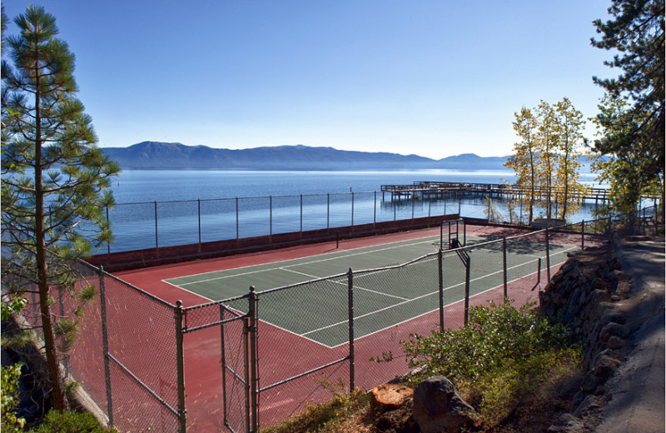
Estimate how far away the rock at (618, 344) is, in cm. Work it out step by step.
Edges: (608, 340), (630, 347)
Physical span ≈ 31.8 cm
Span in pixels = sqrt((630 - 608)^2 + (347 - 340)^2) = 23 px
Focal length ≈ 480 px
Depth = focal length * physical span / span in pixels = 480 * 31.8 / 23 = 663.7 cm
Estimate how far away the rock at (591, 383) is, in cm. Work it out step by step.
Edges: (589, 373), (589, 393)
Physical span ≈ 24.3 cm
Span in pixels = 393 - 373 = 20 px
Depth = focal length * physical span / span in pixels = 480 * 24.3 / 20 = 583.2 cm
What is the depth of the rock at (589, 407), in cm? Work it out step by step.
Edges: (573, 412), (605, 398)
Physical span ≈ 37.5 cm
Span in pixels = sqrt((605 - 573)^2 + (412 - 398)^2) = 35 px
Depth = focal length * physical span / span in pixels = 480 * 37.5 / 35 = 514.3 cm
